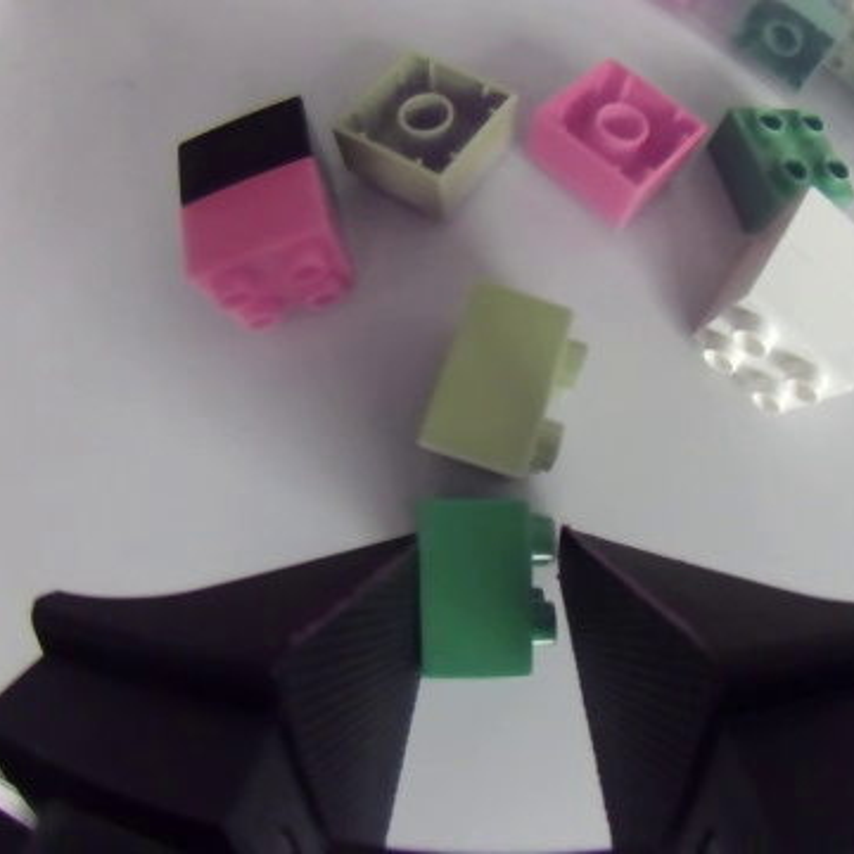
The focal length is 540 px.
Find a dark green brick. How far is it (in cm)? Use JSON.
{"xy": [478, 596], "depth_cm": 8.6}
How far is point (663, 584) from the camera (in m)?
0.065
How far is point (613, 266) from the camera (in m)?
0.131
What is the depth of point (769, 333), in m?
0.102
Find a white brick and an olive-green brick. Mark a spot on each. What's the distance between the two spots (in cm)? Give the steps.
White brick: pixel (795, 295), depth ≈ 10.0 cm
Olive-green brick: pixel (501, 383), depth ≈ 9.2 cm
Gap across the image ≈ 6.4 cm
Depth gap = 10.0 − 9.2 = 0.8 cm
Total distance = √(gap across the image² + depth gap²) = √(6.4² + 0.8²) = 6.4 cm
